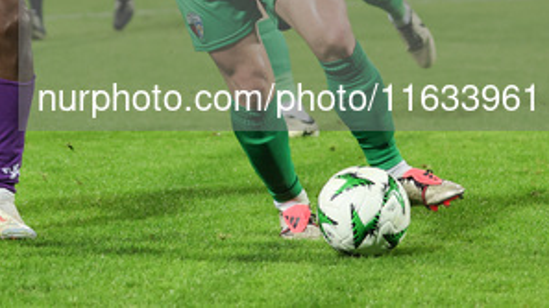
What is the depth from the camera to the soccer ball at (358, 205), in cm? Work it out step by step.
Edge pixels: (316, 210), (410, 210)
Physical size parallel to the image plane ≈ 28.0 cm
Apparent size = 410 - 316 = 94 px
Focal length ≈ 2830 px
Depth = focal length * physical size / apparent size = 2830 * 28.0 / 94 = 843.0 cm
